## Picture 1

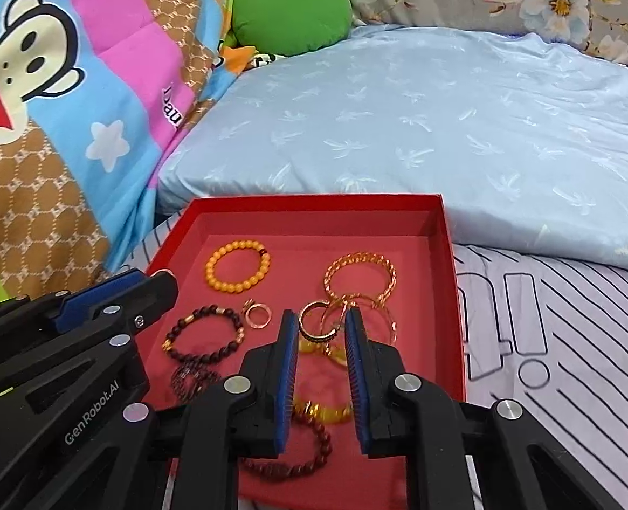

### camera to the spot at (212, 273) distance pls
around 30.4 cm

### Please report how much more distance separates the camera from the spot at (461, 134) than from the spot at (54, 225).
around 9.0 cm

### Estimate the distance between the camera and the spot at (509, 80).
around 48.4 cm

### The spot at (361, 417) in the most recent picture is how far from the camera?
around 7.0 cm

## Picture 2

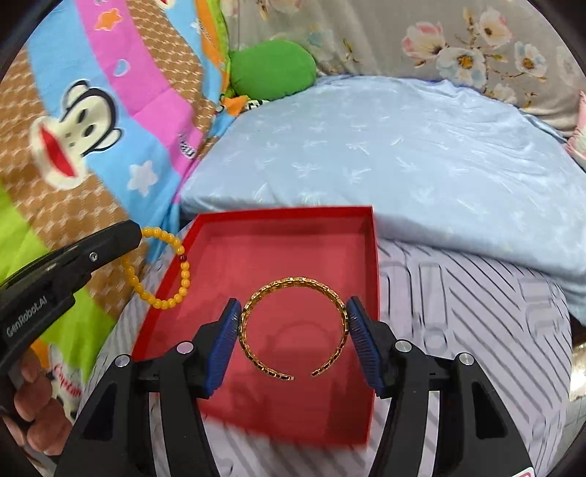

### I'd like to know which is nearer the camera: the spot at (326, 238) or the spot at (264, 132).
the spot at (326, 238)

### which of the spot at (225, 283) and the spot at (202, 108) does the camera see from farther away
the spot at (202, 108)

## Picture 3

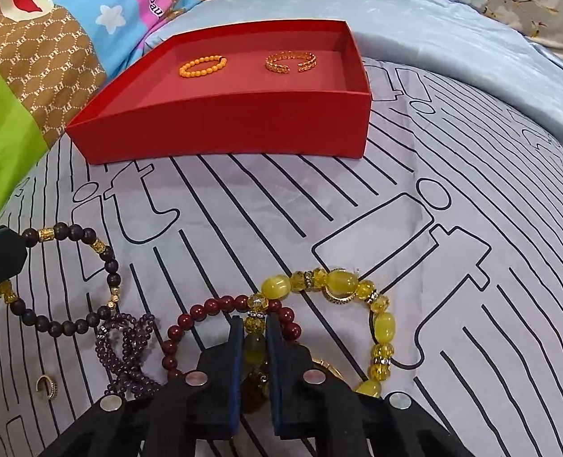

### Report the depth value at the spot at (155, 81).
around 29.5 cm

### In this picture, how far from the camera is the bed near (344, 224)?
around 15.2 cm

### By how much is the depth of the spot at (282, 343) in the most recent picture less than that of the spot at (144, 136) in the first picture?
28.5 cm

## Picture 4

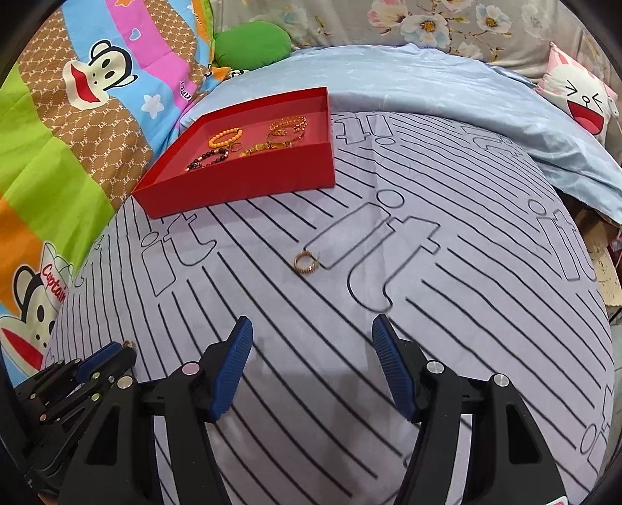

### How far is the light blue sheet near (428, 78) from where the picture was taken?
around 37.9 cm

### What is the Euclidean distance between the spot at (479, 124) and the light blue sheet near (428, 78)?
around 20.6 cm

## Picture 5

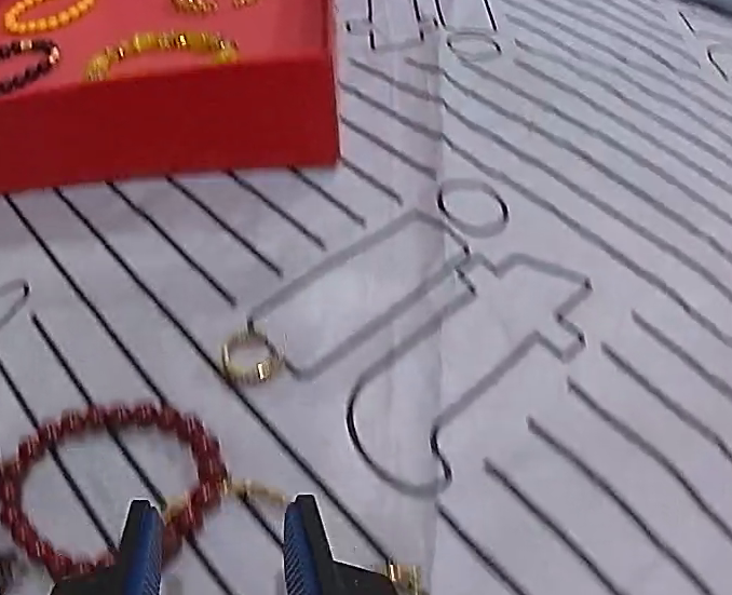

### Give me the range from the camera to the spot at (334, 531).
around 16.7 cm

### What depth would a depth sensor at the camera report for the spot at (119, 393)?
around 19.3 cm

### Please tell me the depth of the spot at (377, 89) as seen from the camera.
around 29.2 cm

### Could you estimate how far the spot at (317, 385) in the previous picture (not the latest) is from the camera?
around 12.9 cm

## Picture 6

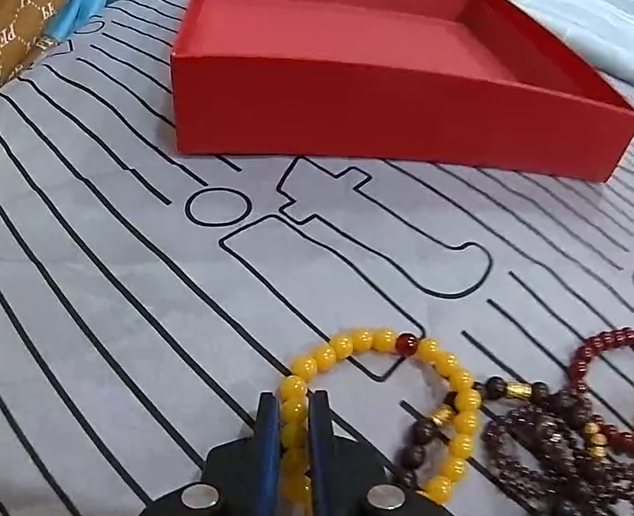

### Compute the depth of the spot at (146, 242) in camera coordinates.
around 16.4 cm

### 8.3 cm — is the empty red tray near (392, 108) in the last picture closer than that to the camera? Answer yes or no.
no

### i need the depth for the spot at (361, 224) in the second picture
around 27.0 cm

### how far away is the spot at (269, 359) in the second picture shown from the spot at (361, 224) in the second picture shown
around 18.8 cm

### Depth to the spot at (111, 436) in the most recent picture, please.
around 11.7 cm

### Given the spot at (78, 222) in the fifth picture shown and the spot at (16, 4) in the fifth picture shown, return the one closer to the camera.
the spot at (78, 222) in the fifth picture shown

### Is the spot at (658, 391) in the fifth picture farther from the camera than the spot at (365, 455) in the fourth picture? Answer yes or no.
yes

